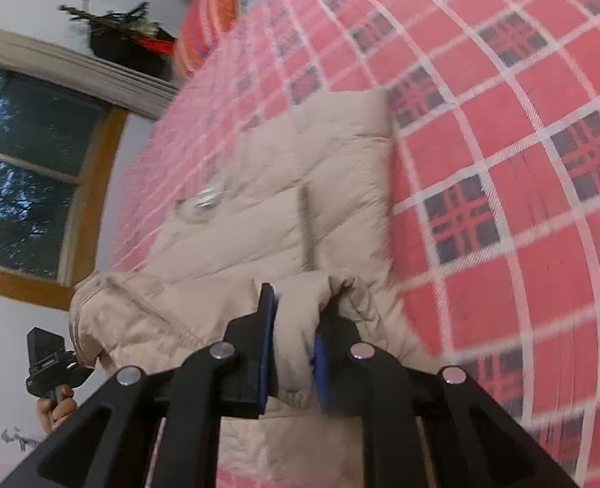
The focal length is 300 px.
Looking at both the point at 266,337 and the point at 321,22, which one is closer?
the point at 266,337

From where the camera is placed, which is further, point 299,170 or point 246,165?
point 246,165

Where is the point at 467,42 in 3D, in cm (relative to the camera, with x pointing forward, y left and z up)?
(15.0, -11.9, 13.6)

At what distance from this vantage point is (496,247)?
13.2 cm

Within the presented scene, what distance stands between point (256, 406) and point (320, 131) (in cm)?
20.5

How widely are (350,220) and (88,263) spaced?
1836 mm

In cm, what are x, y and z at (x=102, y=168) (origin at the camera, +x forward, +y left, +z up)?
(166.3, 132.1, 48.5)

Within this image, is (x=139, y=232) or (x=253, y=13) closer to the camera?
(x=253, y=13)

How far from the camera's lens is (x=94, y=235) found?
1546mm

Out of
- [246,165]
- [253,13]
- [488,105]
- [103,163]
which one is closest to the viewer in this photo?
[488,105]

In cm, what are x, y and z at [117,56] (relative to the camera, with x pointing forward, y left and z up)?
(170.5, 143.0, 145.0)

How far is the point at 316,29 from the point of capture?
0.283 m

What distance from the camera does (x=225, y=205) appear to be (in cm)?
31.9

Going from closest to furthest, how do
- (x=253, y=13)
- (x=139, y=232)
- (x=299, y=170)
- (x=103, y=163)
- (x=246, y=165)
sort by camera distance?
(x=299, y=170)
(x=246, y=165)
(x=253, y=13)
(x=139, y=232)
(x=103, y=163)

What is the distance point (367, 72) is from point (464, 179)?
130 millimetres

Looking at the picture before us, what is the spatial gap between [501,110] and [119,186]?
6.798 ft

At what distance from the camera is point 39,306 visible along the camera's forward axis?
119.6 cm

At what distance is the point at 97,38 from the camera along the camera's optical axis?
61.34 inches

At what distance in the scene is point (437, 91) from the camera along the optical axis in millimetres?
167

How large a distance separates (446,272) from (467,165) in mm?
62

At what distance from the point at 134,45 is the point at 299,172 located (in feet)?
8.427

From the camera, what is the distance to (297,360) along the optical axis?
0.316 feet

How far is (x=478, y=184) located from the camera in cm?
14.4
